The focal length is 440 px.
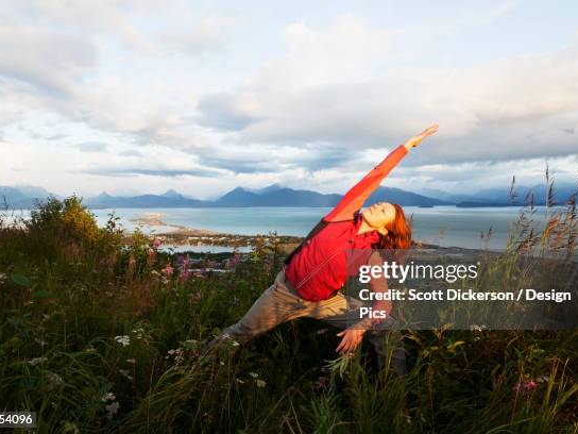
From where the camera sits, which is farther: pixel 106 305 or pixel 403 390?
pixel 106 305

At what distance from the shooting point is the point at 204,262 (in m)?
6.82

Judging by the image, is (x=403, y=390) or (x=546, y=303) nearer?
(x=403, y=390)

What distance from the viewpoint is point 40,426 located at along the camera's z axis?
2.25 metres

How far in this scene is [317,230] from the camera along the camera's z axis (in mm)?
3788

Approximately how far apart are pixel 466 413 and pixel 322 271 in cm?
147

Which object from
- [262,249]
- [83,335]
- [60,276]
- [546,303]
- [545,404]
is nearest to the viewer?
[545,404]

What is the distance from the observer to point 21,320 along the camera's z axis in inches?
114

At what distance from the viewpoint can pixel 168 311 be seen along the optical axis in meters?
4.54

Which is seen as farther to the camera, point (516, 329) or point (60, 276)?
point (60, 276)

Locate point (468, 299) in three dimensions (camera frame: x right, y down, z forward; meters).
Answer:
(1.65, 0.76, 4.06)

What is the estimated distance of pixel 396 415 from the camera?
2.51m

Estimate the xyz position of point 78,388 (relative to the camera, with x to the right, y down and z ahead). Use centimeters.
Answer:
(-136, 110, 282)

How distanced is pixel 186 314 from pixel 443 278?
2765mm

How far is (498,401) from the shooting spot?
112 inches

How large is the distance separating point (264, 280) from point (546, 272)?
3239 mm

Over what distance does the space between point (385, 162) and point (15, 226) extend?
7.32 meters

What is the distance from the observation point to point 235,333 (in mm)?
3940

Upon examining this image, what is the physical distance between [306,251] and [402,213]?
2.90 ft

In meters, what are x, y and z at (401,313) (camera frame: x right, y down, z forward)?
(0.95, 0.82, 3.74)

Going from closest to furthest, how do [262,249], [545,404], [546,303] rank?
[545,404] < [546,303] < [262,249]

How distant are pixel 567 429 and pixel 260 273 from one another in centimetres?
408

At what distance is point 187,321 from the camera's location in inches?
166
